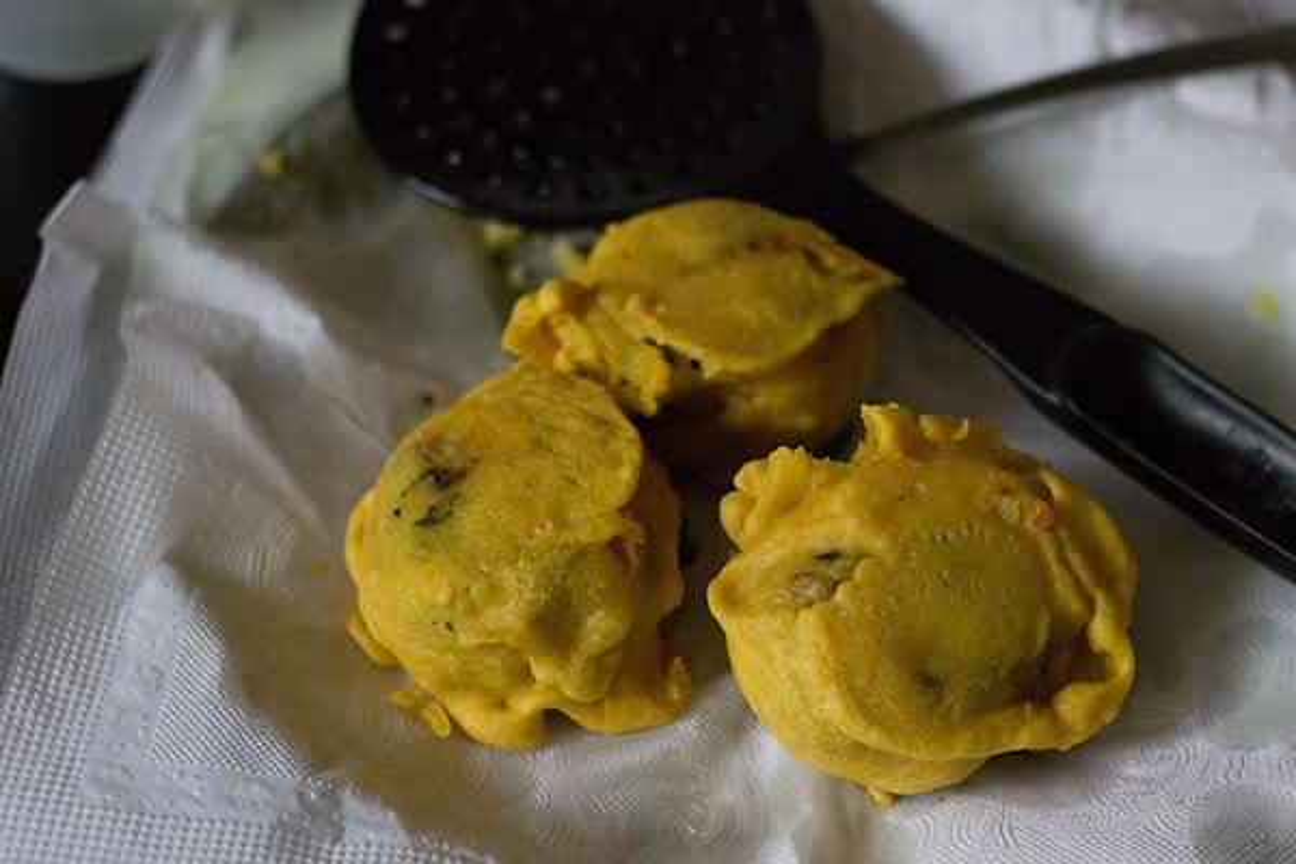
- What's the depth of the golden fried fritter at (921, 605) in this frame? (Unit: mm)
- The distance from the camera to the golden fried fritter at (921, 605) comes out to 349 mm.
- So how far is the golden fried fritter at (921, 605) from the spot at (709, 223)? (Unit: mm)
- From the golden fried fritter at (921, 605) to the spot at (709, 223) it is 87 mm.
- At what distance from the camera does the spot at (407, 24) appear? (Unit: mm)
- The depth of the spot at (407, 24) is 469 mm.
- distance the spot at (407, 24) and the spot at (1143, 117)
(Unit: mm)
- The direct distance between the spot at (407, 24) and the spot at (1143, 117) works out to 147 mm.
- Find the depth of the spot at (871, 601). (Unit: mm)
- The depth at the spot at (871, 601) is 349 mm.
